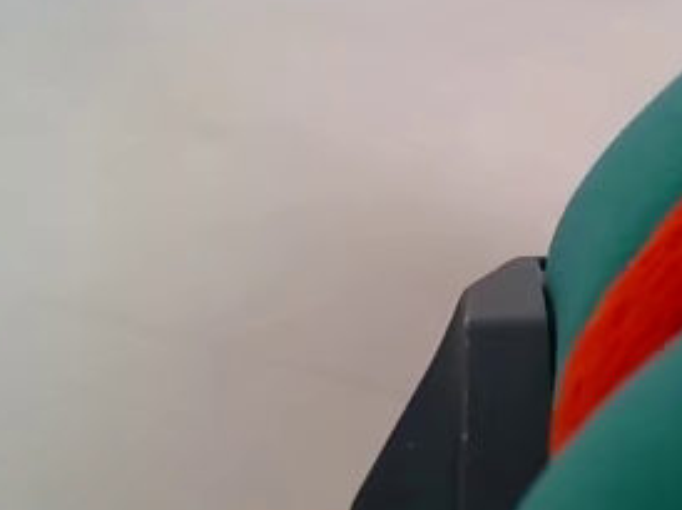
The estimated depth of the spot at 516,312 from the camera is 80 millimeters.
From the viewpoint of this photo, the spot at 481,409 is 78 millimeters away.
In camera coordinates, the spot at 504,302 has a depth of 82 millimeters.
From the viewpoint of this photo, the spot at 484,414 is 78 millimeters away.
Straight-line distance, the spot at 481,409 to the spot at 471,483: 6 millimeters.
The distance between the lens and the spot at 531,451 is 78 millimeters.
